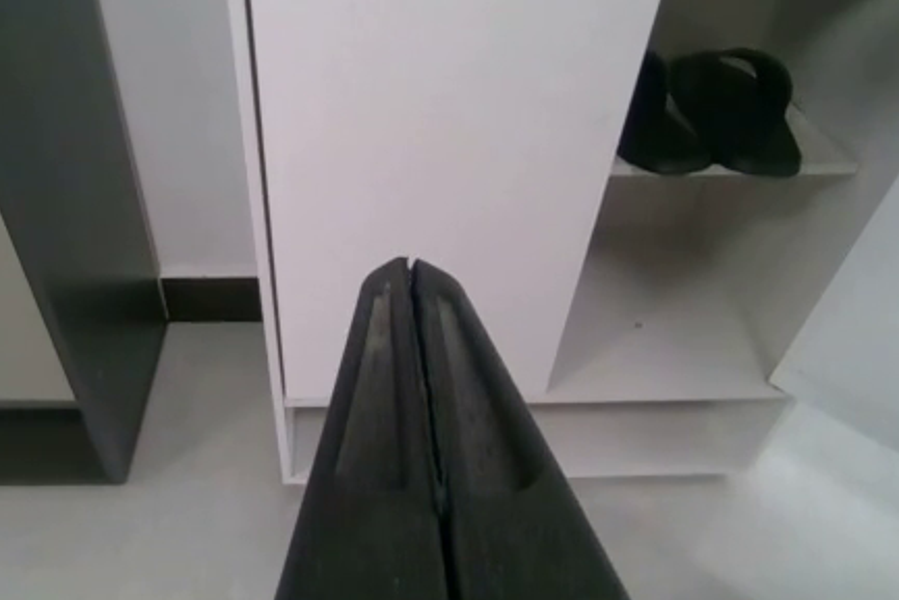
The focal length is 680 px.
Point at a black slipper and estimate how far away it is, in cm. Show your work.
Pixel: (727, 84)
Edges: (690, 122), (785, 109)
Span in pixels = √((785 - 690)² + (122 - 109)²) = 96 px
Physical span ≈ 8.4 cm
Distance from the camera = focal length × physical span / span in pixels = 680 × 8.4 / 96 = 59.5 cm
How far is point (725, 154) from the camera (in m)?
0.551
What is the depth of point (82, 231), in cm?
63.3
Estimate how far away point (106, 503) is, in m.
0.728
